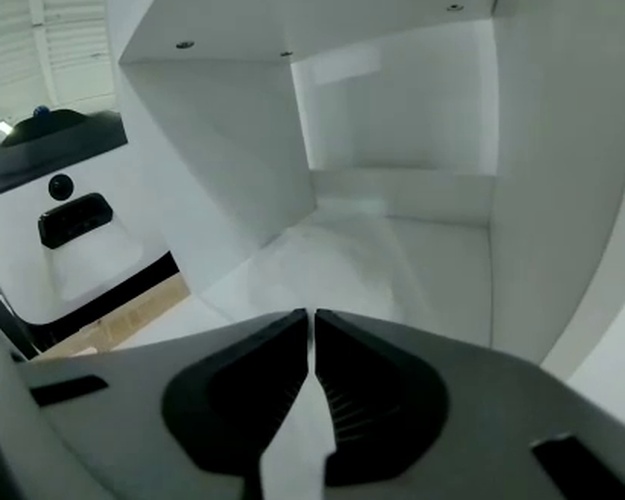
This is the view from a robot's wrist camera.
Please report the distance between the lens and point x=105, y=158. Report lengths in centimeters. approximately 38.4 centimeters
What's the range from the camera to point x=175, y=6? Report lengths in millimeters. approximately 71 millimeters
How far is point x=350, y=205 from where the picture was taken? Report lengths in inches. approximately 13.5 inches
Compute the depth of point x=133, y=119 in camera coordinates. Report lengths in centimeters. approximately 14.0 centimeters
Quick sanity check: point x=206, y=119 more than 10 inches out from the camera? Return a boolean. false
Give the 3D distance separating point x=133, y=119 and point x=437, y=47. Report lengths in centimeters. approximately 33.0 centimeters
